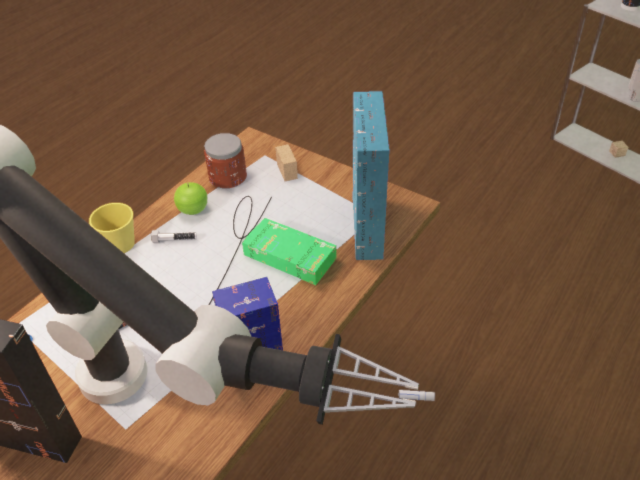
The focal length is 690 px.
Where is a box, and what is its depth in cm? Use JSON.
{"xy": [286, 163], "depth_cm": 156.0}
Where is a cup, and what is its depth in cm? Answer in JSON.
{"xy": [113, 221], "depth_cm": 145.7}
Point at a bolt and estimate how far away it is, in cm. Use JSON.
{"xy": [171, 236], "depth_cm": 144.9}
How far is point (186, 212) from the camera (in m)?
1.493
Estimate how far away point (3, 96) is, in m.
3.431
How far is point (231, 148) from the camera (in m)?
1.527
